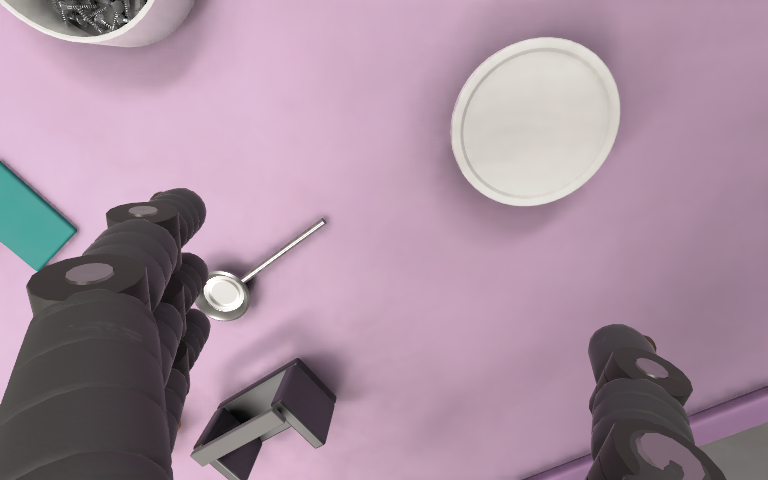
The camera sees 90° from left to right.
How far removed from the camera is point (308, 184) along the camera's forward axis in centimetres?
29.8

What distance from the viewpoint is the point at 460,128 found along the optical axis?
0.226m

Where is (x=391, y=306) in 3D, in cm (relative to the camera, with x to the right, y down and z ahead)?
(0.7, 5.8, 33.5)

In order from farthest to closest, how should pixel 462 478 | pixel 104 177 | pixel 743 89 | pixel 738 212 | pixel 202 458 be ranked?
pixel 462 478
pixel 202 458
pixel 104 177
pixel 738 212
pixel 743 89

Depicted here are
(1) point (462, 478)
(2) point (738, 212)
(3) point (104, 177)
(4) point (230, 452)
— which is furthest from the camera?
(1) point (462, 478)

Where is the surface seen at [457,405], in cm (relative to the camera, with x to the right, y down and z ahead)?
(7.1, 16.0, 37.2)

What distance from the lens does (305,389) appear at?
0.345 metres

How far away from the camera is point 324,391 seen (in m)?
0.367

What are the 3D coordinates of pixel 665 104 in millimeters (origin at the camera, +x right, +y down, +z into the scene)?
(188, -91, 257)

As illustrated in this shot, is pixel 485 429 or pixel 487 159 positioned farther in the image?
pixel 485 429

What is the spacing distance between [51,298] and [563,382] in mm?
382

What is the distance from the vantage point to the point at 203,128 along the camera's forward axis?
11.32 inches

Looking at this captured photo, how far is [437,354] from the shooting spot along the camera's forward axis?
0.351m

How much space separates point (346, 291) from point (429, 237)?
0.087 m

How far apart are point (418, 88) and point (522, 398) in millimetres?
292

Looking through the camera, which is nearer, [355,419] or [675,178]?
[675,178]

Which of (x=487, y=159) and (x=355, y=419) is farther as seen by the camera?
(x=355, y=419)

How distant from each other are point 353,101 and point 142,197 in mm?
190

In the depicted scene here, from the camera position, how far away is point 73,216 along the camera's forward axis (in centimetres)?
32.5

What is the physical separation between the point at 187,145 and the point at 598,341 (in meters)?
0.296

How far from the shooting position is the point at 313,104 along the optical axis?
275 millimetres

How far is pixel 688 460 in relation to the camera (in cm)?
7.7

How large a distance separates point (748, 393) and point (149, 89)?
0.551 meters
